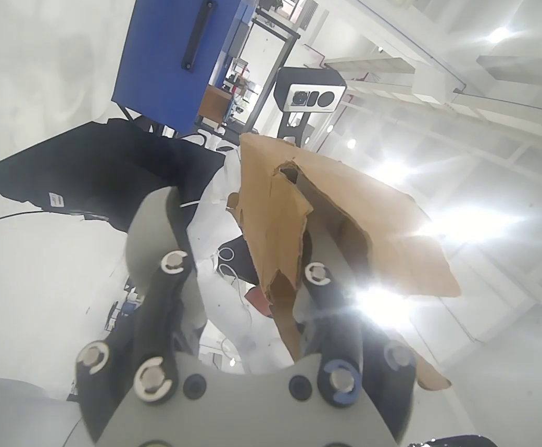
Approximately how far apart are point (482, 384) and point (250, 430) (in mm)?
5232

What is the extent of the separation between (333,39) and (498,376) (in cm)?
749.7

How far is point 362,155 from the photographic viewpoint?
6.77m

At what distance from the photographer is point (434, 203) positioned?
198.80 inches

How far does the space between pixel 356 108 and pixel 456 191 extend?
142.22 inches

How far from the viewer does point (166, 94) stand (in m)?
0.52

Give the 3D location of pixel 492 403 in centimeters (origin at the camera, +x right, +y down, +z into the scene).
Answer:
(305.1, 246.8, 339.9)

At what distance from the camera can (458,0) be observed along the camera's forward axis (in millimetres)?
4382

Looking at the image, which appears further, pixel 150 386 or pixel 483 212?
pixel 483 212

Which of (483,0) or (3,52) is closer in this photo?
(3,52)

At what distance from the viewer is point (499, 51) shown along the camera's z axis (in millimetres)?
4111

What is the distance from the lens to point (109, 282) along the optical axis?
446.6 centimetres

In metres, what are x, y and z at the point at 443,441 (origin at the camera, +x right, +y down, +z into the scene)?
(0.308, 0.387, 0.439)

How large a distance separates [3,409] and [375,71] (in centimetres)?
807.1

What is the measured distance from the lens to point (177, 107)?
1.774ft

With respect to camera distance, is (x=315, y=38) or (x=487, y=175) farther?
(x=315, y=38)

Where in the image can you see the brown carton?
[342, 212]

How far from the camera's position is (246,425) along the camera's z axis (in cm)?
5.3
